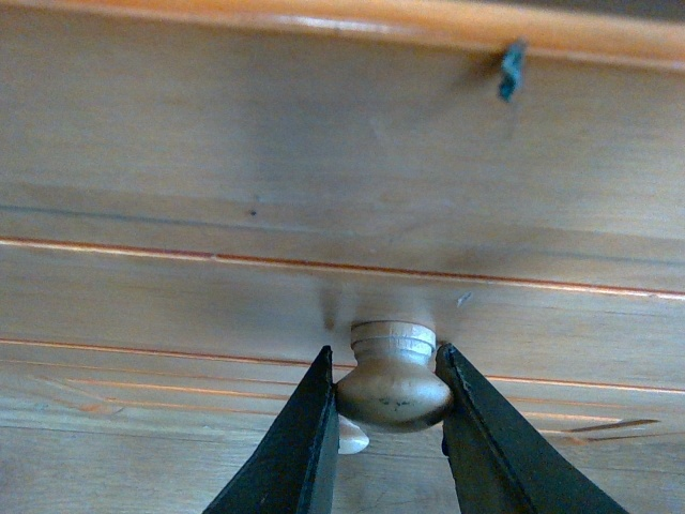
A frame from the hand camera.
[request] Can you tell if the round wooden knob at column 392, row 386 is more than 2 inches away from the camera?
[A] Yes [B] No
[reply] [A]
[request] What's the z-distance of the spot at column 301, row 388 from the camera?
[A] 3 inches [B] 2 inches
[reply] [A]
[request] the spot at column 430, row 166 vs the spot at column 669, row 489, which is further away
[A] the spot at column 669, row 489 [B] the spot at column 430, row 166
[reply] [A]
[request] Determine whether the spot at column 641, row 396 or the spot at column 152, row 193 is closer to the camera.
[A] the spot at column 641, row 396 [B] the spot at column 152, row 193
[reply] [B]
